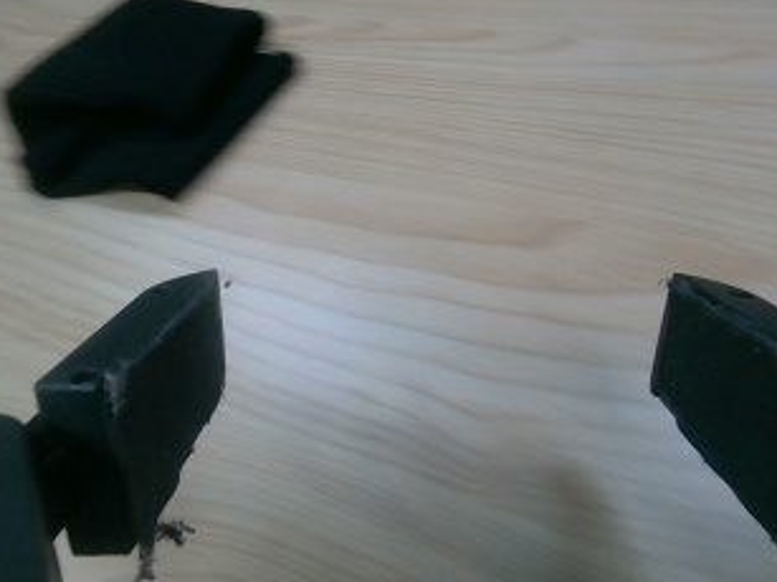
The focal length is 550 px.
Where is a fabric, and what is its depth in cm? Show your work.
Location: (130, 107)
Edges: (33, 185), (260, 15)
Size in pixels = √((260 - 33)² + (185 - 15)²) = 284 px
Real size ≈ 10.5 cm
Depth = focal length · real size / size in pixels = 550 · 10.5 / 284 = 20.3 cm
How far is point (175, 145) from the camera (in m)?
0.194
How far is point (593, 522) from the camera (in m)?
0.115
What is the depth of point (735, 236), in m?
0.154
